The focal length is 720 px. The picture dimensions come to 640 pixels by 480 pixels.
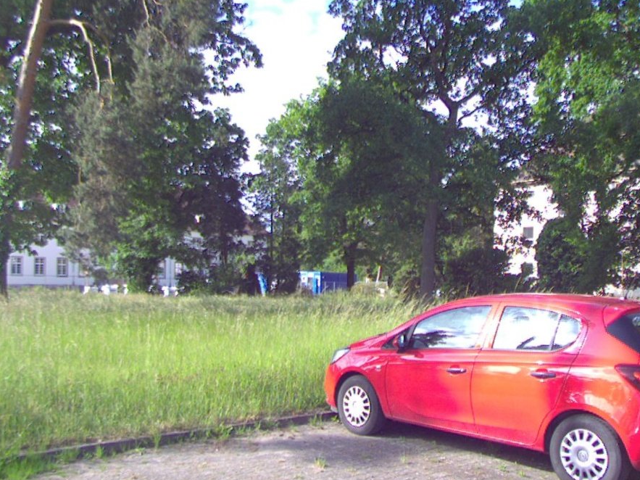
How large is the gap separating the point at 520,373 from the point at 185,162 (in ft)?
164

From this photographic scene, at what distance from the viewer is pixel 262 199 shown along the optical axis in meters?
53.4

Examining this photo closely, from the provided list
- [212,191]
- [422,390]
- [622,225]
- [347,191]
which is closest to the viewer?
[422,390]

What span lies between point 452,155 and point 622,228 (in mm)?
9086

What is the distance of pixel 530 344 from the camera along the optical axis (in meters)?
6.07

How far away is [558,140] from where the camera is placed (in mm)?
26925

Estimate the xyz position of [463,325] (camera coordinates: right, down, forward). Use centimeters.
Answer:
(162, 93, 808)

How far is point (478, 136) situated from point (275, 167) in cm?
2489

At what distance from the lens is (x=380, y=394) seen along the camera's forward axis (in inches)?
277

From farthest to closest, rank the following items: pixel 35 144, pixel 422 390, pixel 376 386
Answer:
1. pixel 35 144
2. pixel 376 386
3. pixel 422 390

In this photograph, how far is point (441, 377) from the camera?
256 inches

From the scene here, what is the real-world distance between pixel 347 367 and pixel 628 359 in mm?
2917

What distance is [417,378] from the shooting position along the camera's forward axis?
671cm

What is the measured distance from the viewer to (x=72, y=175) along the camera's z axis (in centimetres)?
2503

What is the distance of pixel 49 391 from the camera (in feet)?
22.7

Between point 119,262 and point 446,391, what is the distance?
5073 centimetres

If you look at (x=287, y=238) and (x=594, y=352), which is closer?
(x=594, y=352)

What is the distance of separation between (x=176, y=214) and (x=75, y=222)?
31.6m

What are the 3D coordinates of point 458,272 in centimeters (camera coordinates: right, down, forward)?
(763, 178, 3967)

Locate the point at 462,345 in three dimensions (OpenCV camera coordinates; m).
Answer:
(1.29, 0.92, 6.48)

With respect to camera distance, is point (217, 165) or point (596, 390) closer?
point (596, 390)

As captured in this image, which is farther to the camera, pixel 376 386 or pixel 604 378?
pixel 376 386

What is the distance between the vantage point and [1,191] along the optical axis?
2368cm
